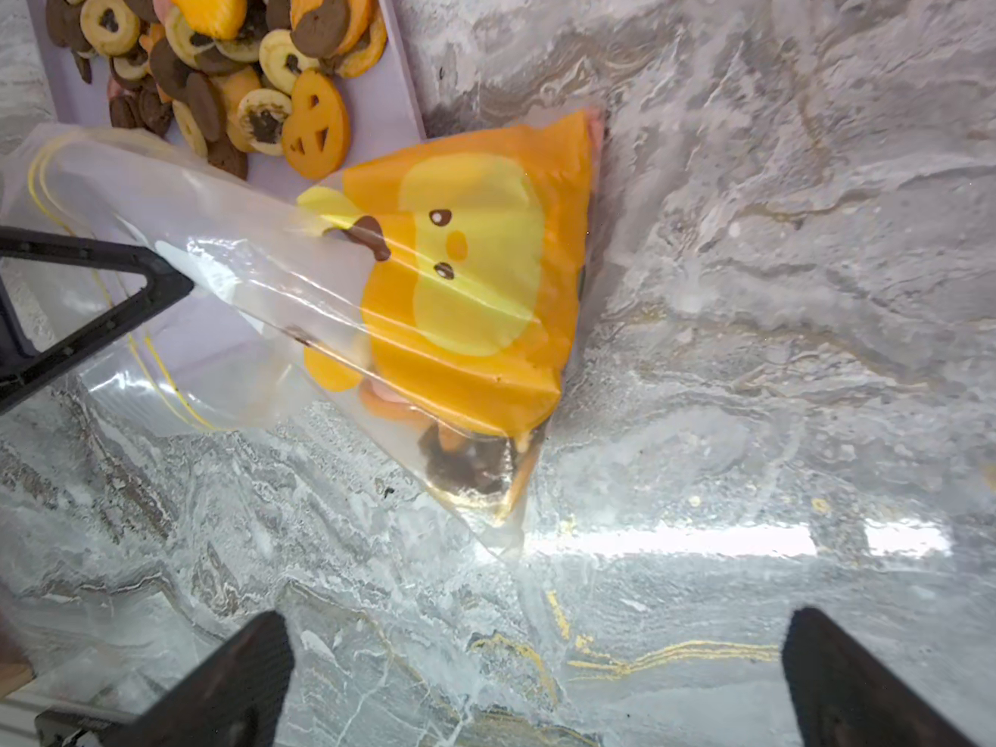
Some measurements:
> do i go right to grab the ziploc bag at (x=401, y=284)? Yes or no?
No
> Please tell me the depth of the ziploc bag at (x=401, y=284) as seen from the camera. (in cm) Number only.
18.1
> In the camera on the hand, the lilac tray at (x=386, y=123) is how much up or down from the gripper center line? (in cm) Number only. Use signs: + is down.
-6.9
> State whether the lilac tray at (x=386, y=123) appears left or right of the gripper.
left
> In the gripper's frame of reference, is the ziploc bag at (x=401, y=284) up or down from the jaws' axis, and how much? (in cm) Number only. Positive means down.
-2.7
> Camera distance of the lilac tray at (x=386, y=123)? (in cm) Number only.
24.9
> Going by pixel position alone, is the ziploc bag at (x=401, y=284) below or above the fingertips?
Above
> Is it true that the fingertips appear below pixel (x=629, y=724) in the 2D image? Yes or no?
No
